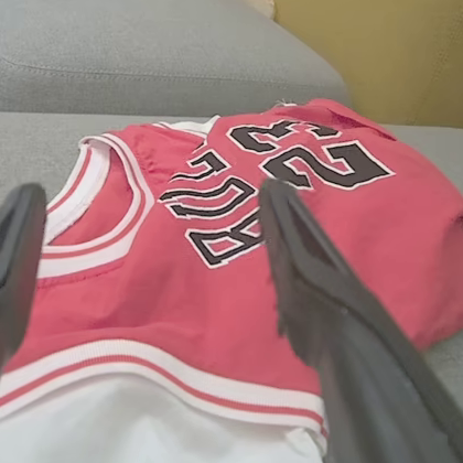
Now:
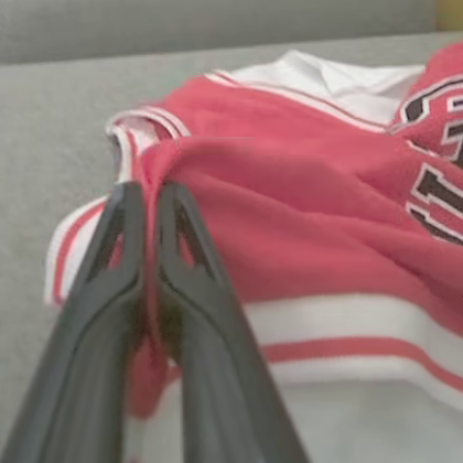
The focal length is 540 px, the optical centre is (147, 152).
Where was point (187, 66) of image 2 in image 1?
[138, 121]
